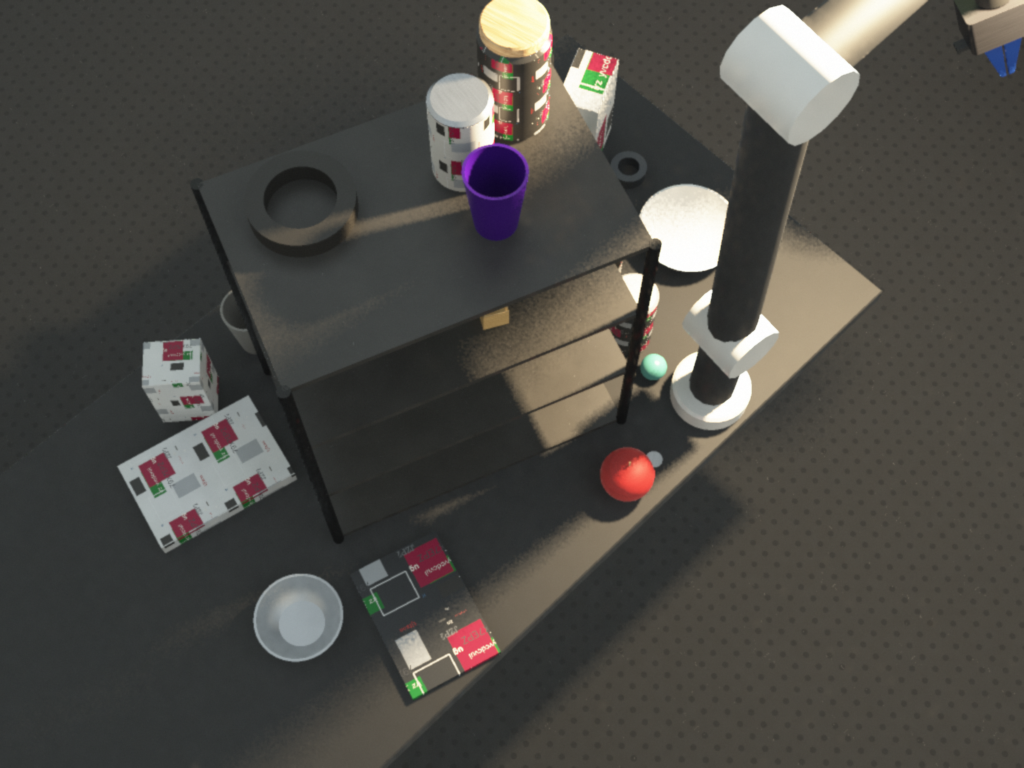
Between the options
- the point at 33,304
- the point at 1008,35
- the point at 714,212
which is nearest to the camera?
the point at 1008,35

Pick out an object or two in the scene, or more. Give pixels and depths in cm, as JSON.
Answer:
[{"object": "bowl", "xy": [298, 617], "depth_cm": 167.0}, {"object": "cup", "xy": [495, 180], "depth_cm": 135.2}]

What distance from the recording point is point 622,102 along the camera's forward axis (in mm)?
2008

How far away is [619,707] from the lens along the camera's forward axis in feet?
7.927

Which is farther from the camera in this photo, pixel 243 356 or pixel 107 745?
pixel 243 356

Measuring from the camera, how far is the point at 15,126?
295.1 centimetres

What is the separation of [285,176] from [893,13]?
2.050ft

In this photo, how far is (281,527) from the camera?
1.724 m

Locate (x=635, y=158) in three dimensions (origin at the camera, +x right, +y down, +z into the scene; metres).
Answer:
(0.182, -0.332, 1.943)

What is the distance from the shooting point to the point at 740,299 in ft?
4.847

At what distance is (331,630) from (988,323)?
1.695 m

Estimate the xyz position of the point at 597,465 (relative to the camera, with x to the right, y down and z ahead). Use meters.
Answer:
(0.114, 0.109, 1.761)

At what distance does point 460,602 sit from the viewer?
65.81 inches

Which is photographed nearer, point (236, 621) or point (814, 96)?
point (814, 96)

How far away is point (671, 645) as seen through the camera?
2464 millimetres

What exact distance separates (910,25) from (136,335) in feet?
6.192

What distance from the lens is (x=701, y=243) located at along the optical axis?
190.0 centimetres

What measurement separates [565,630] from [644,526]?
25.8 centimetres
